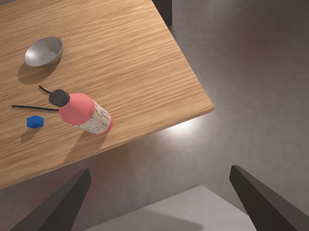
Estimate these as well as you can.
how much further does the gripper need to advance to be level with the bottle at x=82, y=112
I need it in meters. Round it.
0.17 meters.
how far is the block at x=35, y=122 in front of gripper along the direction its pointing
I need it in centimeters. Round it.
28 centimeters.
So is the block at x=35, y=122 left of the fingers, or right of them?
Left.
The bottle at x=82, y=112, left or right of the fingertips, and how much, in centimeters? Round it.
15 centimeters to the left.
